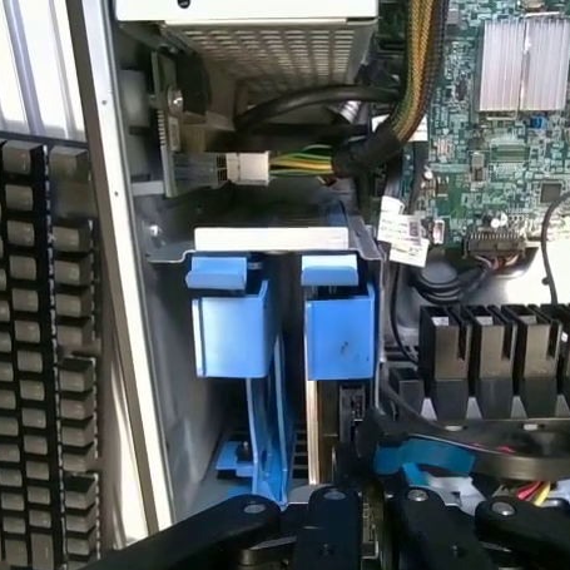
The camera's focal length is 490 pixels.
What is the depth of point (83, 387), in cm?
29.5
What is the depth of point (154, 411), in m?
0.146
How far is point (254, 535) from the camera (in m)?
0.095
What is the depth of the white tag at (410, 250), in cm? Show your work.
True size ≈ 1.6 cm
Edges: (392, 247), (426, 254)
Apparent size = √((426 - 392)² + (254 - 247)²) = 35 px
Depth = focal length × true size / apparent size = 490 × 1.6 / 35 = 22.4 cm
